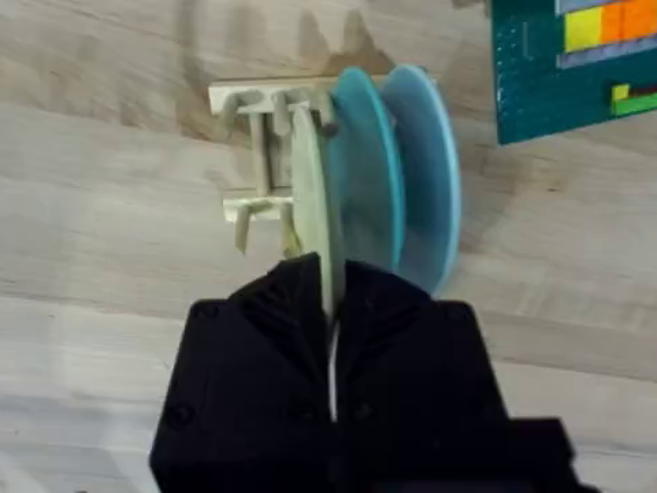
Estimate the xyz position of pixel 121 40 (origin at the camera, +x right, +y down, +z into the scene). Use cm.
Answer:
(-11.3, -11.2, 27.0)

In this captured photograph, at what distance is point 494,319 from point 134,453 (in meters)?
0.32

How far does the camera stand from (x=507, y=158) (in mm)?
319

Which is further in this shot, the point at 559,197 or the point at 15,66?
the point at 559,197

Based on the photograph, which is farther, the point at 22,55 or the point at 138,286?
the point at 138,286

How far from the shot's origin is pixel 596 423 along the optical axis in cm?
44.7

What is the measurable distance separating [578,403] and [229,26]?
404 mm

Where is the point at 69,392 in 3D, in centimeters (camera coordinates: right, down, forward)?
(-20.0, 11.3, 38.7)

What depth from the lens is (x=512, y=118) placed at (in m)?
0.30

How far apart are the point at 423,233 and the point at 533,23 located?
104 millimetres

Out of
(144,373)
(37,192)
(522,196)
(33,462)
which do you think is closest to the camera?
(37,192)

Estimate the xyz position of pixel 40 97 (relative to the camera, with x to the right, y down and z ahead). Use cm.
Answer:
(-16.3, -8.4, 28.1)

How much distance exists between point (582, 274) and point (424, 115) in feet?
0.73

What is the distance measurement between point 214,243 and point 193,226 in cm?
1.7

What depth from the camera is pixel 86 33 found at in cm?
26.7

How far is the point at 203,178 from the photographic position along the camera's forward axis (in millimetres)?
311

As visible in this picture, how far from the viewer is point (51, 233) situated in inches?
12.67

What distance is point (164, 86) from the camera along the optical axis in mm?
283

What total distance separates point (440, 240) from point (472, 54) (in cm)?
13.1

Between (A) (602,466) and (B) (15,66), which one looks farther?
(A) (602,466)

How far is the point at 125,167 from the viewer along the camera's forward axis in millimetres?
304

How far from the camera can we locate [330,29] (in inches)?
10.81

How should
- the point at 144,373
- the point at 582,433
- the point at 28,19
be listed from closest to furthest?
the point at 28,19, the point at 144,373, the point at 582,433
